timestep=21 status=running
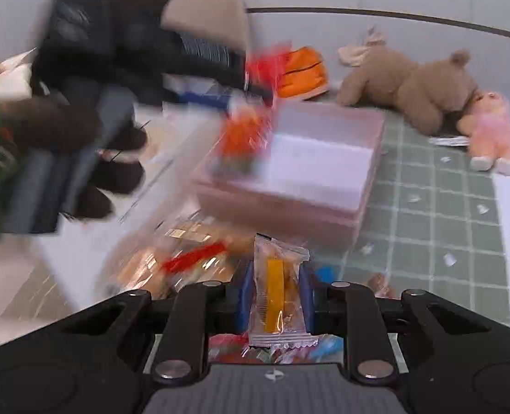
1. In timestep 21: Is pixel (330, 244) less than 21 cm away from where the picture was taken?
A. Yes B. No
B
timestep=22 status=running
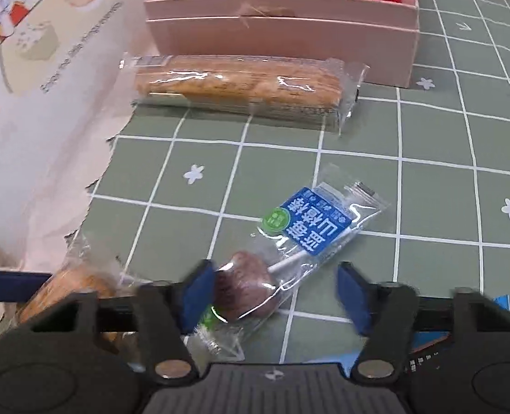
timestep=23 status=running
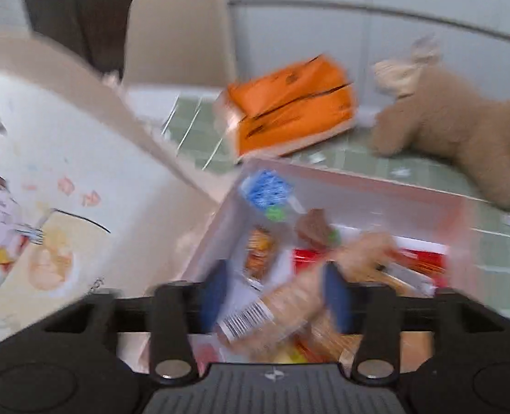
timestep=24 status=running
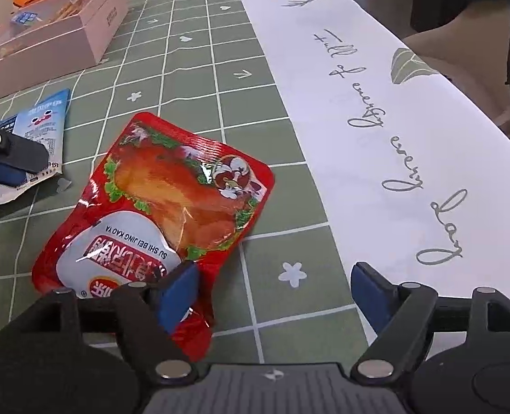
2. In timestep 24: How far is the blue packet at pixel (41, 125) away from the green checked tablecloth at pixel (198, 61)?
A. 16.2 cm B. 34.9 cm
A
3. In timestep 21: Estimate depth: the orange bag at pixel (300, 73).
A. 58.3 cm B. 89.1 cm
A
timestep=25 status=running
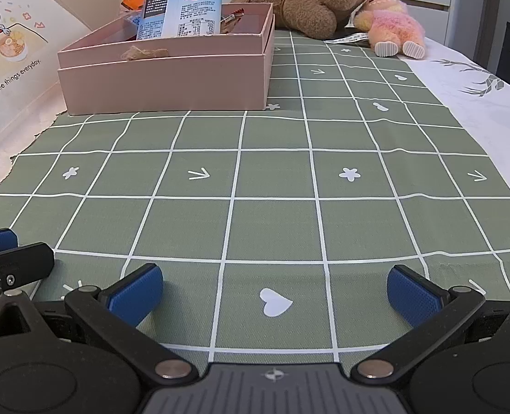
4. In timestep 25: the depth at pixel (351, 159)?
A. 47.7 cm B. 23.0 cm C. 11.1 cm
B
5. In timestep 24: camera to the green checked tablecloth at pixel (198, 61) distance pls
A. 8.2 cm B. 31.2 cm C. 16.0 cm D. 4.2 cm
B
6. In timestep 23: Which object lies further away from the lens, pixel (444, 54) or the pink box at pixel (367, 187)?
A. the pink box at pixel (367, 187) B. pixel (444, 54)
B
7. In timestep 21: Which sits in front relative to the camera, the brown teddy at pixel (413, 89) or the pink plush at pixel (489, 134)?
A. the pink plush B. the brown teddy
A
